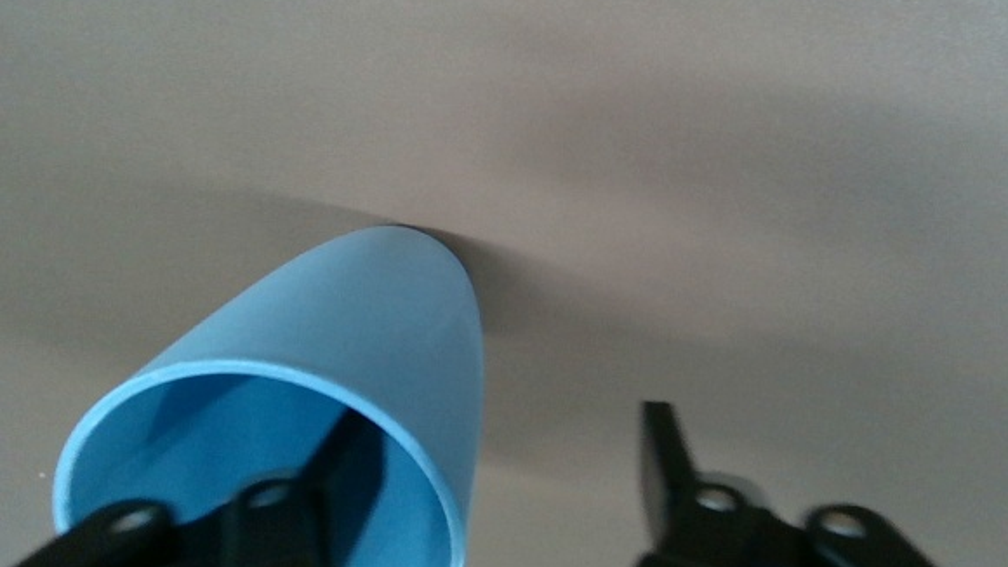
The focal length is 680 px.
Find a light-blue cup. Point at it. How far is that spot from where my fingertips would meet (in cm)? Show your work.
Where the fingertips would meet: pixel (516, 433), depth ≈ 16.4 cm
Light-blue cup: pixel (365, 326), depth ≈ 13.9 cm
Forward = object depth - fingertip depth = 13.9 - 16.4 = -2.5 cm
Right of the fingertips ≈ -2.9 cm
Down from the fingertips ≈ -3.1 cm
Total distance = √(forward² + right² + down²) = √((-2.5)² + (-2.9)² + (-3.1)²) = 4.9 cm
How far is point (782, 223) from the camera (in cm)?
21.6
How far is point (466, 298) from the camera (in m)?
0.20
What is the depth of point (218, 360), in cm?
11.7
